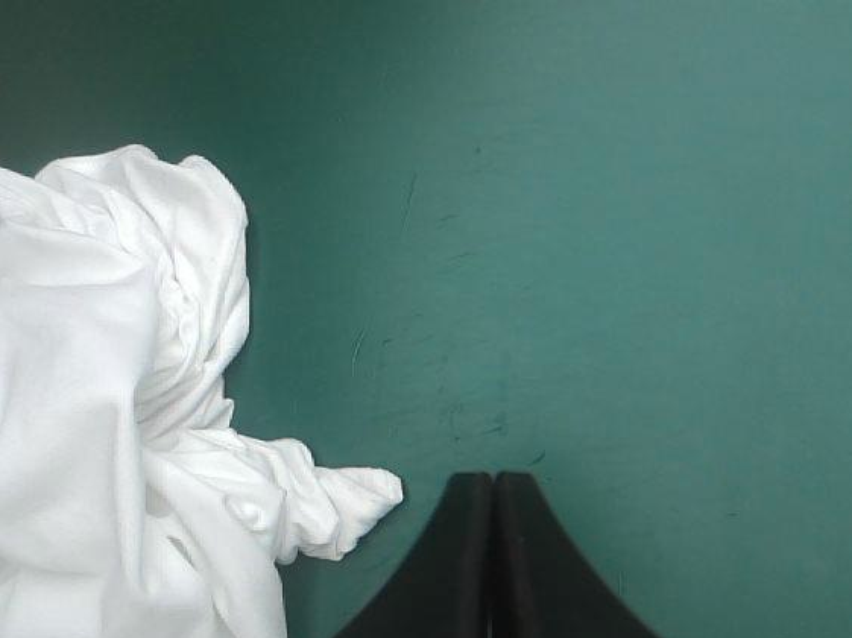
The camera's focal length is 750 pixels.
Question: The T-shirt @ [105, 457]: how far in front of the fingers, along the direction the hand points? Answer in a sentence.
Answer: The remaining forward travel before the fingers are even with the T-shirt @ [105, 457] is 16.5 cm.

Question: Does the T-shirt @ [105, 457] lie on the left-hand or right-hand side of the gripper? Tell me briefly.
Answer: The T-shirt @ [105, 457] is positioned to the gripper's left.

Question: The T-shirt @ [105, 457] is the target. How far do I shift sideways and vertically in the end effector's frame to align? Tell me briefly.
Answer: It's 15.5 cm to the left and 8.4 cm down.

